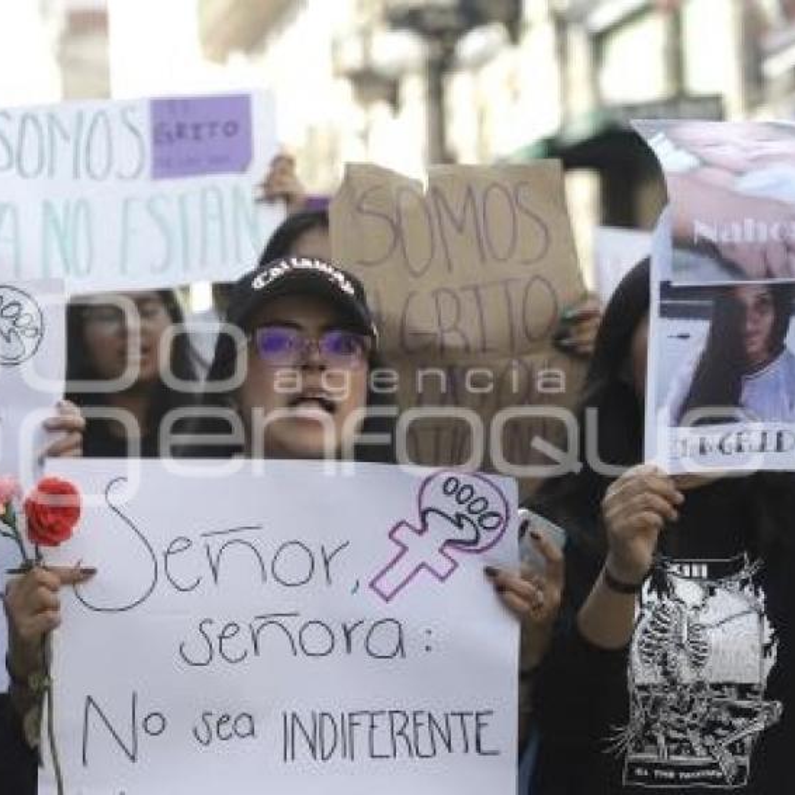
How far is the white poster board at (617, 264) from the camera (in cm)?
499.6
